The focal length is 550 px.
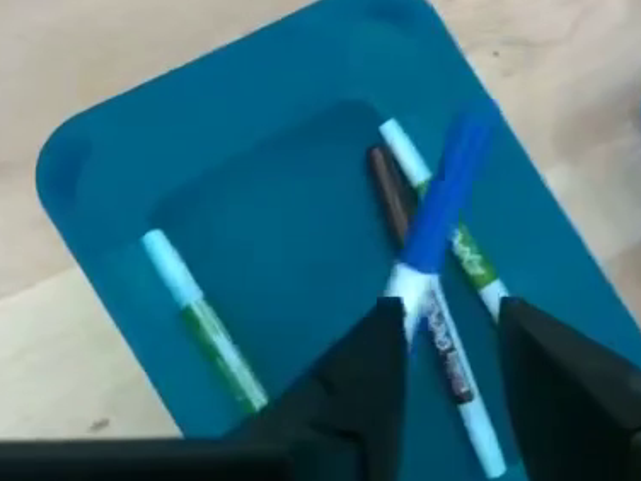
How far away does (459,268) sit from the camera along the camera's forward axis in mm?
229

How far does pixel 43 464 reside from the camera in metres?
0.039

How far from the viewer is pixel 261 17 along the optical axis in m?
0.238

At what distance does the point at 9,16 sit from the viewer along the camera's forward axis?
230 mm

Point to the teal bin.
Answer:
(101, 164)

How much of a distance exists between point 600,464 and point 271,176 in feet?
0.595

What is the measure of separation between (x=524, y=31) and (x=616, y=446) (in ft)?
0.784

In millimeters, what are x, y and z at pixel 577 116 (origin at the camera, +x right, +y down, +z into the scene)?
(123, -59, 248)

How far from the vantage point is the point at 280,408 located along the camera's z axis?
2.64 inches

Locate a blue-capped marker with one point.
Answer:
(440, 207)

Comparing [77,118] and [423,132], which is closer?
[77,118]

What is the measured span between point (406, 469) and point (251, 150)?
142mm

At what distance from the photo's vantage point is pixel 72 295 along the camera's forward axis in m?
0.217

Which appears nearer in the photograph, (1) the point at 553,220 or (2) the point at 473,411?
(1) the point at 553,220

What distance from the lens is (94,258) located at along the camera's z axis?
0.160 meters

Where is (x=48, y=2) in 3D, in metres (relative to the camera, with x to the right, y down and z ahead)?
(-0.108, -0.096, 0.232)

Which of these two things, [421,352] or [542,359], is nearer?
[542,359]

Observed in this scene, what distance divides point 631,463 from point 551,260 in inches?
5.86

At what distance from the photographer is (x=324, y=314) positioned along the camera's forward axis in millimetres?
222
